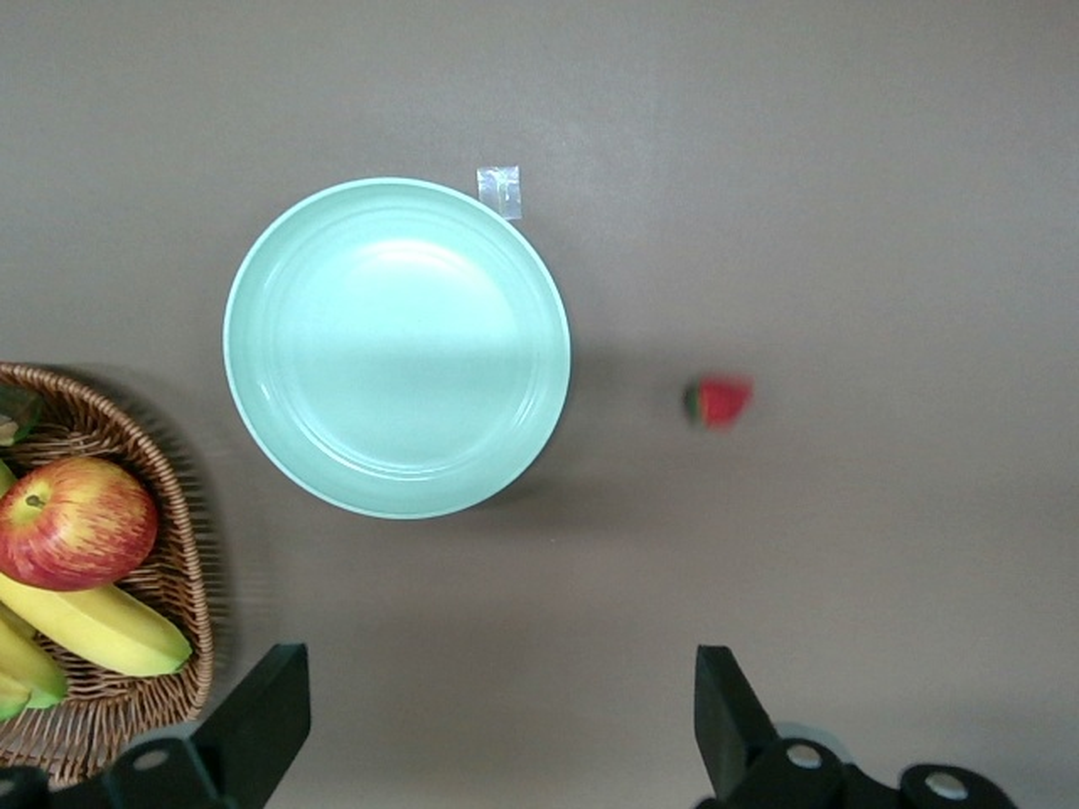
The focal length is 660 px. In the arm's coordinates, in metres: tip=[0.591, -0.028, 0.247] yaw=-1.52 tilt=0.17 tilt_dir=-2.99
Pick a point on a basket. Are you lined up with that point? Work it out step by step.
Basket: at (184, 573)
Where the gripper would land: (520, 411)
Error right in the picture ≈ -0.212 m
Error up in the picture ≈ -0.095 m
Picture right, in the arm's axes = (cos(yaw), sin(yaw)) = (cos(-1.52), sin(-1.52)) = (0.051, -0.999)
Picture up, in the arm's axes = (-sin(yaw), cos(yaw)) = (0.999, 0.051)
Move = error right × picture right + error up × picture up = -0.212 × (0.051, -0.999) + (-0.095) × (0.999, 0.051) = (-0.106, 0.207) m
New position = tip + move = (0.591, -0.028) + (-0.106, 0.207) = (0.485, 0.179) m
Length of the move = √((-0.106)² + 0.207²) = 0.233 m
Lined up (within 0.02 m)? 0.233 ≥ 0.02, so no
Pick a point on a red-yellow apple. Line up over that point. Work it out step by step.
Red-yellow apple: at (76, 519)
Where the gripper would land: (520, 411)
Error right in the picture ≈ -0.236 m
Error up in the picture ≈ -0.037 m
Picture right, in the arm's axes = (cos(yaw), sin(yaw)) = (cos(-1.52), sin(-1.52)) = (0.051, -0.999)
Picture up, in the arm's axes = (-sin(yaw), cos(yaw)) = (0.999, 0.051)
Move = error right × picture right + error up × picture up = -0.236 × (0.051, -0.999) + (-0.037) × (0.999, 0.051) = (-0.049, 0.234) m
New position = tip + move = (0.591, -0.028) + (-0.049, 0.234) = (0.542, 0.206) m
Length of the move = √((-0.049)² + 0.234²) = 0.239 m
Lined up to begin with (within 0.02 m)? 0.239 ≥ 0.02, so no
